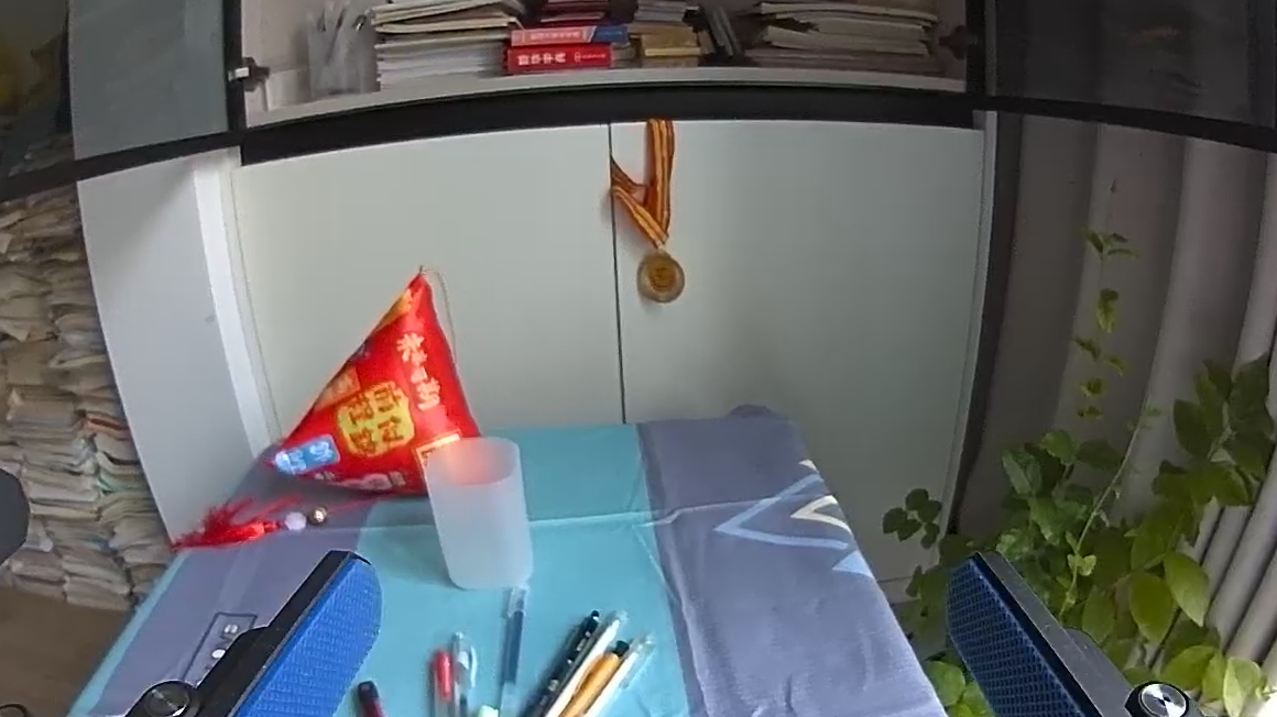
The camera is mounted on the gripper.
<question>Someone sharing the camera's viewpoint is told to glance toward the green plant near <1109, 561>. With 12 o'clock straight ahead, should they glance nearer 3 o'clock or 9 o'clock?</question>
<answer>3 o'clock.</answer>
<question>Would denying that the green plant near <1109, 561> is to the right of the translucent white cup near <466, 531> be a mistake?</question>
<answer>Yes.</answer>
